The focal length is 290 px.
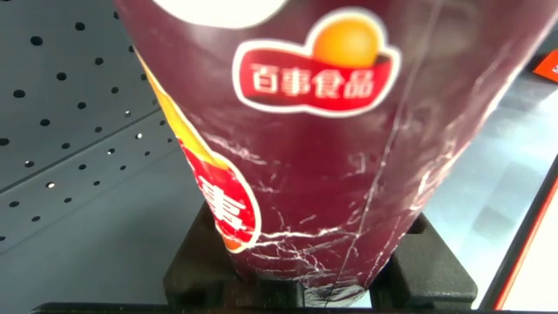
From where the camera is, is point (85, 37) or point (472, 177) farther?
point (472, 177)

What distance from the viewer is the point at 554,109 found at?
38.4cm

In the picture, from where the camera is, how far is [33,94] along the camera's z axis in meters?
0.175

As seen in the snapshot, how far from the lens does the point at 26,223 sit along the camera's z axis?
0.700 ft

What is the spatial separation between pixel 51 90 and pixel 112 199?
108 mm

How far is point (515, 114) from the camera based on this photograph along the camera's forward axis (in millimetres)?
376

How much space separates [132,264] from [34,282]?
0.221 feet

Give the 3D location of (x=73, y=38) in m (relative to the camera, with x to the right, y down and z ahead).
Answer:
(-0.127, -0.077, 0.174)

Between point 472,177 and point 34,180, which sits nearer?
point 34,180

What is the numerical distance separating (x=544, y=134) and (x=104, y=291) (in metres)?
0.503

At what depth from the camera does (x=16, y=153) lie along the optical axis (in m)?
0.185

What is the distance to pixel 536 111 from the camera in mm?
382

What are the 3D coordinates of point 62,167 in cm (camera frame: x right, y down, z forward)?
(-16.3, 0.4, 21.3)

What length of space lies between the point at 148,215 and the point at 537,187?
39.7 cm

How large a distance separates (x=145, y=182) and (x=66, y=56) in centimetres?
12.5

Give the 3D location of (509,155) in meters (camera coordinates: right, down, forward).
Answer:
(0.272, -0.009, 0.332)

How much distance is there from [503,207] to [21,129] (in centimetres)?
41.2

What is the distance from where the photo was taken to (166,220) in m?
0.246

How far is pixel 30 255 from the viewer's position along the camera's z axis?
0.717 feet

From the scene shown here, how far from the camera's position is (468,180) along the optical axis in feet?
1.003

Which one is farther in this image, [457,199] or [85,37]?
[457,199]
